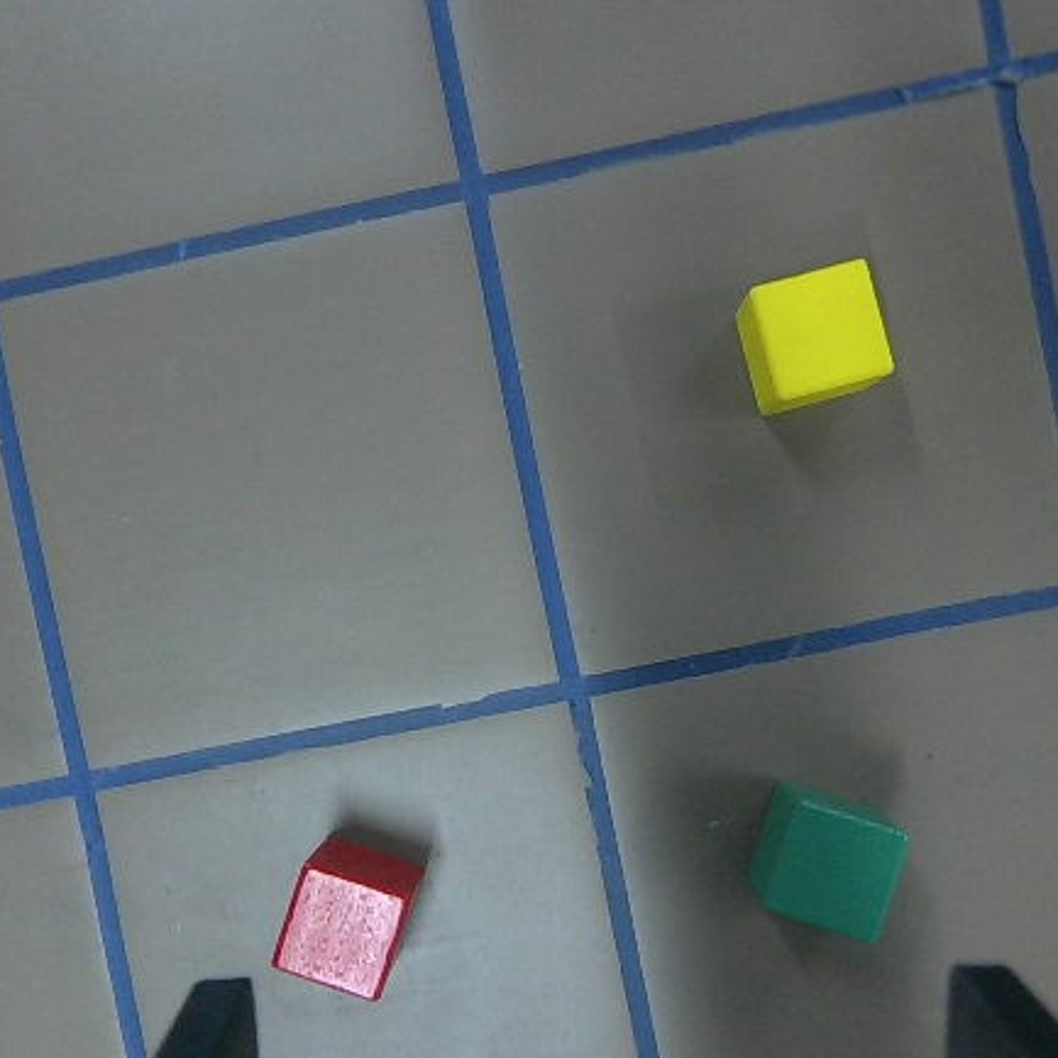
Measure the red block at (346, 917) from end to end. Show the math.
True span ≈ 6.1 cm
Edge pixels: (324, 984), (369, 850)
Apparent span = sqrt((369 - 324)^2 + (984 - 850)^2) = 141 px
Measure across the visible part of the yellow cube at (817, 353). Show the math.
True span ≈ 5.1 cm
Edge pixels: (797, 277), (829, 397)
Apparent span = sqrt((829 - 797)^2 + (397 - 277)^2) = 124 px
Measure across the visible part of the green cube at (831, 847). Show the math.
True span ≈ 5.3 cm
Edge pixels: (807, 923), (847, 802)
Apparent span = sqrt((847 - 807)^2 + (923 - 802)^2) = 127 px
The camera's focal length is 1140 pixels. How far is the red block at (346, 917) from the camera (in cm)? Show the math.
Depth = focal length * true span / apparent span = 1140 * 6.1 / 141 = 49.3 cm
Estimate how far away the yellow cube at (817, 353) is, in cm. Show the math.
Depth = focal length * true span / apparent span = 1140 * 5.1 / 124 = 46.9 cm
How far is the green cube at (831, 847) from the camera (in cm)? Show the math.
Depth = focal length * true span / apparent span = 1140 * 5.3 / 127 = 47.6 cm
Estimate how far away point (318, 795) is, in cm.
53.8
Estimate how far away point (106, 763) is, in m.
0.542
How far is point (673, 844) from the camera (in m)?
0.531
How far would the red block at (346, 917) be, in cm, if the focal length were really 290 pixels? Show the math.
Depth = focal length * true span / apparent span = 290 * 6.1 / 141 = 12.5 cm
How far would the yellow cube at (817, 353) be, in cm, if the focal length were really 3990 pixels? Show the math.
Depth = focal length * true span / apparent span = 3990 * 5.1 / 124 = 164.1 cm
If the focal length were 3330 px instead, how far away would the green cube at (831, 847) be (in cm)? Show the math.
Depth = focal length * true span / apparent span = 3330 * 5.3 / 127 = 139.0 cm
